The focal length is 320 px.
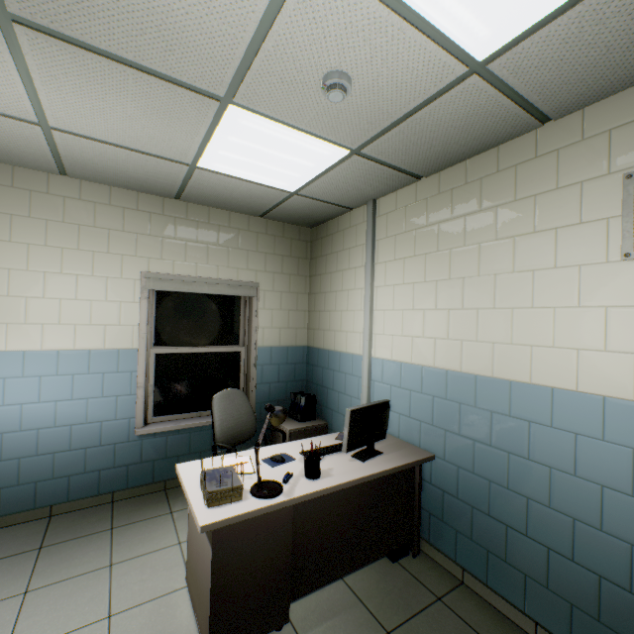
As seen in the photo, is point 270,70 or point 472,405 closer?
point 270,70

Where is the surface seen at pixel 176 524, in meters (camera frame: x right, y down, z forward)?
(-1.33, 1.96, 3.00)

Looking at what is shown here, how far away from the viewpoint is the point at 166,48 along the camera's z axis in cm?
156

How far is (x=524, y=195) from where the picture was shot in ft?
7.09

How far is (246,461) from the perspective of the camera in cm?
243

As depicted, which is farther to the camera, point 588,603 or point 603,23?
point 588,603

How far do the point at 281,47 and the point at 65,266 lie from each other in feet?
9.53

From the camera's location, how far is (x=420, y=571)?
2527mm

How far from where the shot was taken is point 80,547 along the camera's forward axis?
2.67 m

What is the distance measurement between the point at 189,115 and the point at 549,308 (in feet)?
8.66

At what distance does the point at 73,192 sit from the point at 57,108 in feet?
4.32

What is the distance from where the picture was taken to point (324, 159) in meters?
2.61

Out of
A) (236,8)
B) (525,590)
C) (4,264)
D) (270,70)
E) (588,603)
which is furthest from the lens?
(4,264)

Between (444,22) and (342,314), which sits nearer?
(444,22)

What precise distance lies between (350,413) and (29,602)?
8.27 ft

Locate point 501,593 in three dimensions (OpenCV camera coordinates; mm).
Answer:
(1283, 1923, 2201)

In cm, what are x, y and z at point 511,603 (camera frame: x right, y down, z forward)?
(131, 194, 214)

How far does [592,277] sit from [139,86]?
2.85 m

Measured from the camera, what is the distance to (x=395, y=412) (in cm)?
309

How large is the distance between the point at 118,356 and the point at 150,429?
86 cm

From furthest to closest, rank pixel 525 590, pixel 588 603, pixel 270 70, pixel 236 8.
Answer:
pixel 525 590 → pixel 588 603 → pixel 270 70 → pixel 236 8

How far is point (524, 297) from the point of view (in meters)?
2.14

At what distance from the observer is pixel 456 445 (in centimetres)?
253
